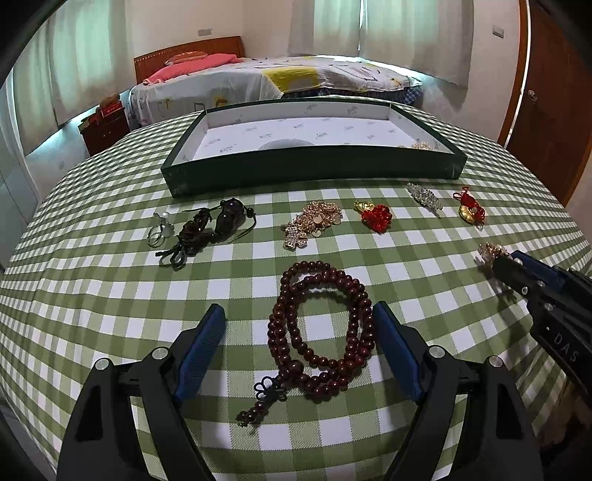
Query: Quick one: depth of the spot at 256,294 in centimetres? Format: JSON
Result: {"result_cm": 12.9}
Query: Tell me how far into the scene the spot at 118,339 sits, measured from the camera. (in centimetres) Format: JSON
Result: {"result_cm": 10.2}
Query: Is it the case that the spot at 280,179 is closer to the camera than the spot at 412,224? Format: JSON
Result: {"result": false}
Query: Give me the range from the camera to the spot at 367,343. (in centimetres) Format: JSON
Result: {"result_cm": 9.9}
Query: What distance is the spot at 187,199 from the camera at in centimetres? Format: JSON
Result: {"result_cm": 19.1}
